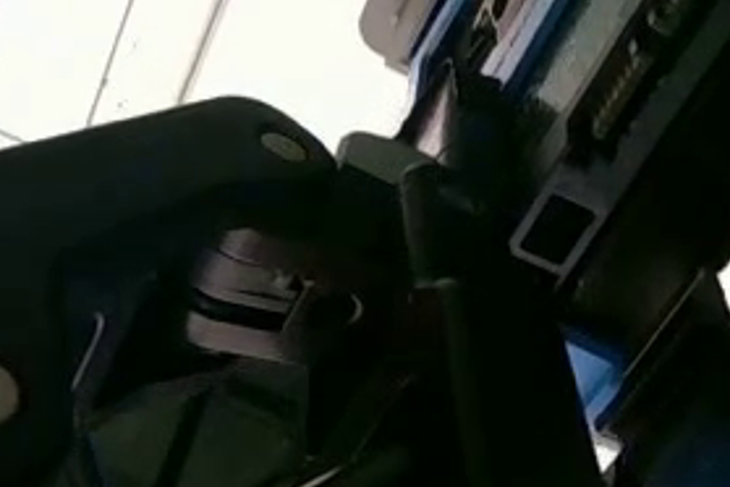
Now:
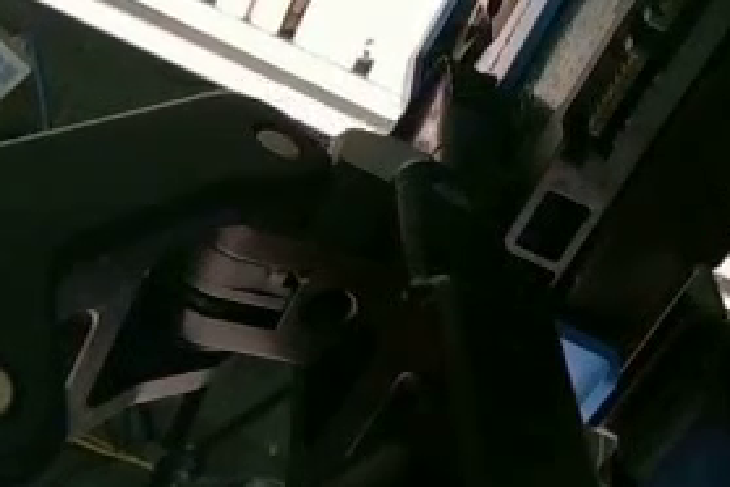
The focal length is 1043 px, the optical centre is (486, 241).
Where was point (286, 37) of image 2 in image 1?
hidden
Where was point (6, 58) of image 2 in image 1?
out of view
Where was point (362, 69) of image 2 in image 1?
hidden
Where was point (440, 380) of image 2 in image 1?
on the gripper
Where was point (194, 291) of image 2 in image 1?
on the gripper
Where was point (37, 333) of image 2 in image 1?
on the gripper
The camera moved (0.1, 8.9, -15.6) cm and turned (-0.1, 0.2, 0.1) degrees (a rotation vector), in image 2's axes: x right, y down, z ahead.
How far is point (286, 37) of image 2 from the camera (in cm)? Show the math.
In image 1: hidden, so can't triangulate
Estimated depth ≈ 50.8 cm
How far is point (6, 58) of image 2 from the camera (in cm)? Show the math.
In image 1: out of view, so can't triangulate
Estimated depth ≈ 139.2 cm
